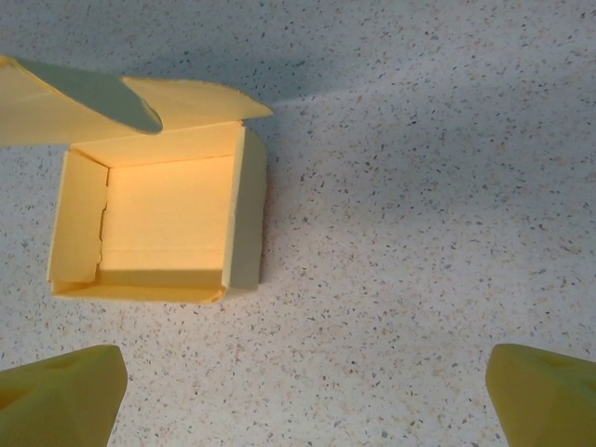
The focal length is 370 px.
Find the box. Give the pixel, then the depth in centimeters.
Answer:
(169, 214), 28.3 centimeters

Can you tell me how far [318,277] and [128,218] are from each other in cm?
16.3

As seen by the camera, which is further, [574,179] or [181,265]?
[181,265]

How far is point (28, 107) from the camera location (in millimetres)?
132

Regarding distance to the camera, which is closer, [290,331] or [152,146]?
[290,331]

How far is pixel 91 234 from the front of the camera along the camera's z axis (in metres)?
0.286

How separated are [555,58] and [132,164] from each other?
31.8cm

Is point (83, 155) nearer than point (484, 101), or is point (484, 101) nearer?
point (484, 101)

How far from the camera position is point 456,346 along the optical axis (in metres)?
0.219

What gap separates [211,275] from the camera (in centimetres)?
26.6

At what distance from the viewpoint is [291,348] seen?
243 millimetres

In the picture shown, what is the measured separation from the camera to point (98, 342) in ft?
0.917

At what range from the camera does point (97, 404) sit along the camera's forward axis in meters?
0.083

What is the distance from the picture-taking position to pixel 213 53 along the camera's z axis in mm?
314

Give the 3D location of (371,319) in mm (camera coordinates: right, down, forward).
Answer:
(46, 60, 234)

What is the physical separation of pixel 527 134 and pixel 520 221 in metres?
0.059

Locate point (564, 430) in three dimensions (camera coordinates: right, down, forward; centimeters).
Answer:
(5.0, 3.8, 6.7)

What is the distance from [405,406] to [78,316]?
0.253m
